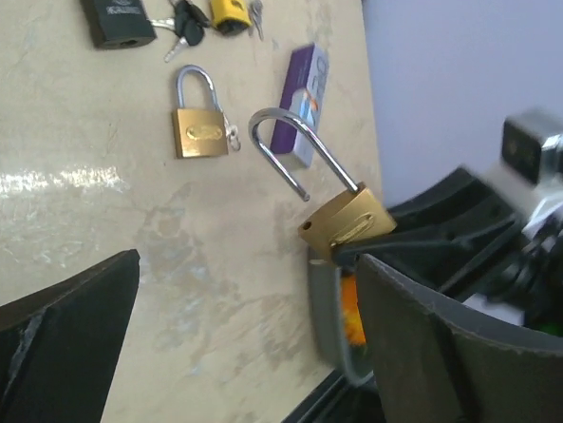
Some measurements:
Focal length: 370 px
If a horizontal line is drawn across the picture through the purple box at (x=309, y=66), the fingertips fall below it.
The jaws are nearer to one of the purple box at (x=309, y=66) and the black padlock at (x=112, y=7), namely the black padlock.
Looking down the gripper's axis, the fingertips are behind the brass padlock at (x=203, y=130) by 241 millimetres.
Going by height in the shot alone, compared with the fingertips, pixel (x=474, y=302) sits lower.
